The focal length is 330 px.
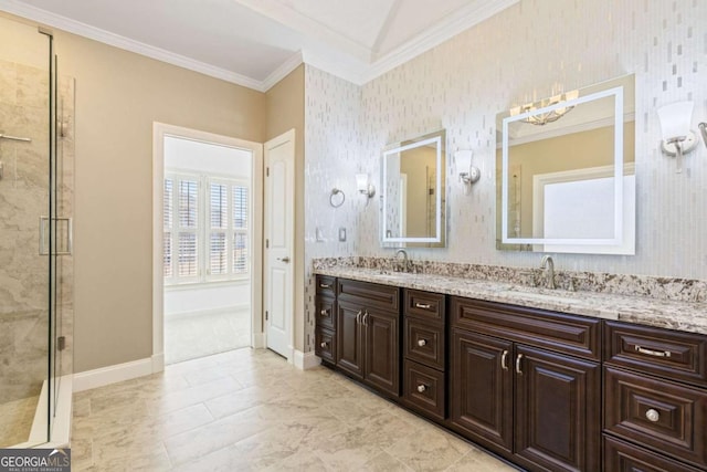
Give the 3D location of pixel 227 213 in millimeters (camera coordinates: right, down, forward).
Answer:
(-2173, -380, 5672)

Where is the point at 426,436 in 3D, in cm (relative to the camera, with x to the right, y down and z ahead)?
(45, 123, 203)

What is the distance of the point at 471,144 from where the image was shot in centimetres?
256

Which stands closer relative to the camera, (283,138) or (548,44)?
(548,44)

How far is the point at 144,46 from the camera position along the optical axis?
2920 mm

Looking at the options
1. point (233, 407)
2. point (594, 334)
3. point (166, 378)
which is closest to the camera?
point (594, 334)

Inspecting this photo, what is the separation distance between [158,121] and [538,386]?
352 cm

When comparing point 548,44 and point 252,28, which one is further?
point 252,28

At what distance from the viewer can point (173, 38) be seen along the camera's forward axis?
2850 millimetres

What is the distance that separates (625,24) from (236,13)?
8.47ft

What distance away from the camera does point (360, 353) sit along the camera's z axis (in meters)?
2.66

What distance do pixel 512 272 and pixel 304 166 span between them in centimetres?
197

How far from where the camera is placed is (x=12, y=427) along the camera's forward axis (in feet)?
6.70

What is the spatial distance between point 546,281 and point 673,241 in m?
0.63

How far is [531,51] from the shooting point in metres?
2.23

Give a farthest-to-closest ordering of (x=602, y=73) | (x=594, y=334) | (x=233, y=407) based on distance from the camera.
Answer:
(x=233, y=407), (x=602, y=73), (x=594, y=334)

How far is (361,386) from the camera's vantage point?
2.70m

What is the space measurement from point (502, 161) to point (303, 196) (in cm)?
171

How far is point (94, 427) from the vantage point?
6.86 ft

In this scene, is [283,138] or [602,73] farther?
[283,138]

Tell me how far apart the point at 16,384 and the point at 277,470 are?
2173 millimetres

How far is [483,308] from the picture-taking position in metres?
1.86

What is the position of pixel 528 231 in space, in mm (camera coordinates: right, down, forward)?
(1176, -30, 2217)
